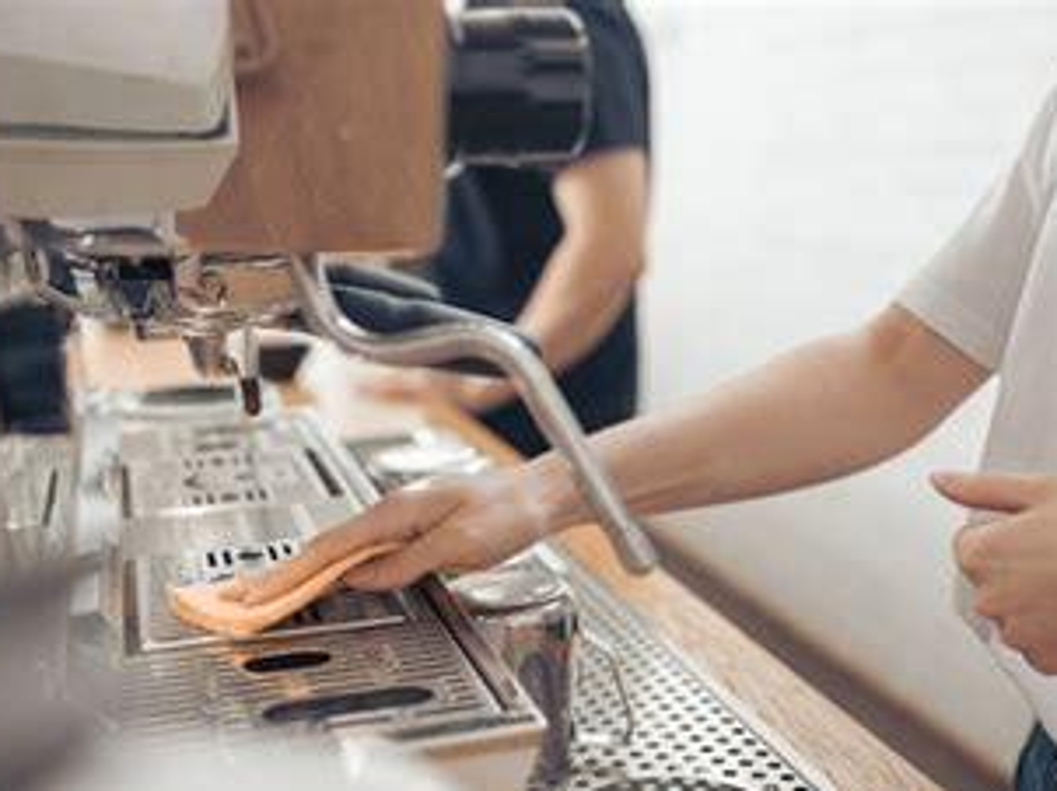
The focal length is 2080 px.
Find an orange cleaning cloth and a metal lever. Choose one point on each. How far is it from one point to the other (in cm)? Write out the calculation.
Orange cleaning cloth: at (257, 617), depth ~ 114.3 cm
Metal lever: at (505, 365), depth ~ 114.3 cm
Difference in the image plane ~ 19.5 cm
Depth difference = 114.3 - 114.3 = 0.0 cm
Distance = sqrt(difference in the image plane**2 + depth difference**2) = sqrt(19.5**2 + 0.0**2) = 19.5 cm
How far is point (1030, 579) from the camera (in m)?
1.115
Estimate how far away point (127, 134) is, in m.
0.938
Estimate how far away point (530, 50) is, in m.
1.286
